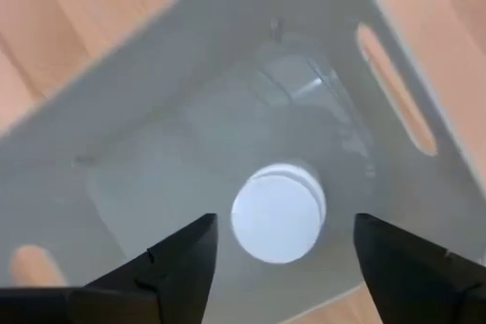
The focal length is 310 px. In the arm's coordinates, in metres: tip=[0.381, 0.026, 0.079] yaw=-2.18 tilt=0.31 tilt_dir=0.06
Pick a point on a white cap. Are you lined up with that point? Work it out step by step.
White cap: at (277, 218)
Going straight down, the gripper lands at: (286, 221)
Offset right in the picture: about -0.003 m
Offset up in the picture: about 0.001 m
Picture right, in the arm's axes = (cos(yaw), sin(yaw)) = (cos(-2.18), sin(-2.18)) = (-0.572, -0.820)
Picture up, in the arm's axes = (-sin(yaw), cos(yaw)) = (0.820, -0.572)
Move = offset right * picture right + offset up * picture up = -0.003 * (-0.572, -0.820) + 0.001 * (0.820, -0.572) = (0.003, 0.002) m
Target = tip + move = (0.381, 0.026) + (0.003, 0.002) = (0.384, 0.028) m
Length of the move = sqrt(0.003^2 + 0.002^2) = 0.004 m
Lined up (within 0.02 m)? 0.004 < 0.02, so yes
